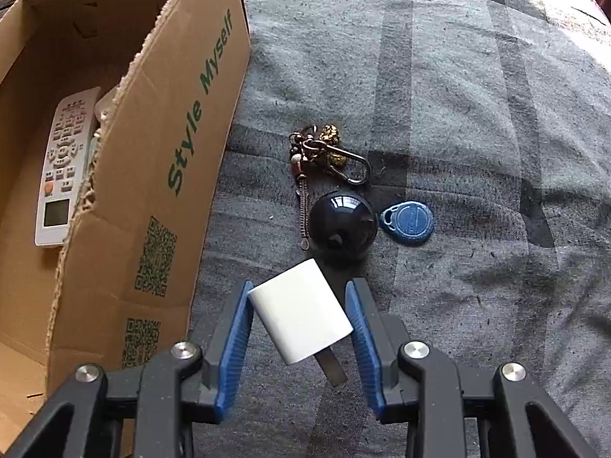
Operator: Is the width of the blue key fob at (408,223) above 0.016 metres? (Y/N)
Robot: Y
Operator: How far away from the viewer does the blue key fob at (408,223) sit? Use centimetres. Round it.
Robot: It's 20 centimetres away.
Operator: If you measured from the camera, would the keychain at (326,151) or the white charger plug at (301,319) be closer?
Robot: The white charger plug is closer.
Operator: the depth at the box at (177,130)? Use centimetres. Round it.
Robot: Looks like 15 centimetres.
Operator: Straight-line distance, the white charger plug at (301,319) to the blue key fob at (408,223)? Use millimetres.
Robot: Looks like 120 millimetres.
